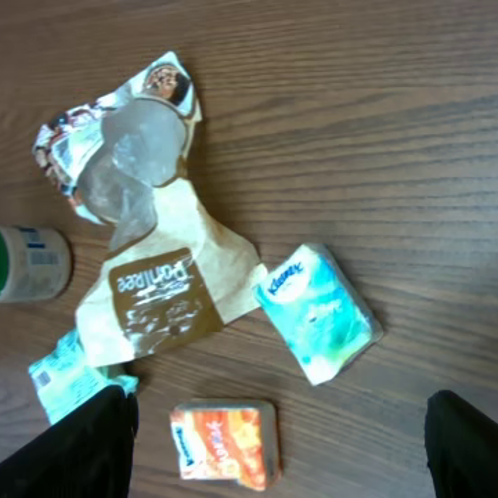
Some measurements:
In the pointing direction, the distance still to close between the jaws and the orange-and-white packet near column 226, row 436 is 14 cm.
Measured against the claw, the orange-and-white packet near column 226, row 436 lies left.
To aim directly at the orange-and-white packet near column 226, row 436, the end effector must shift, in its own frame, down.
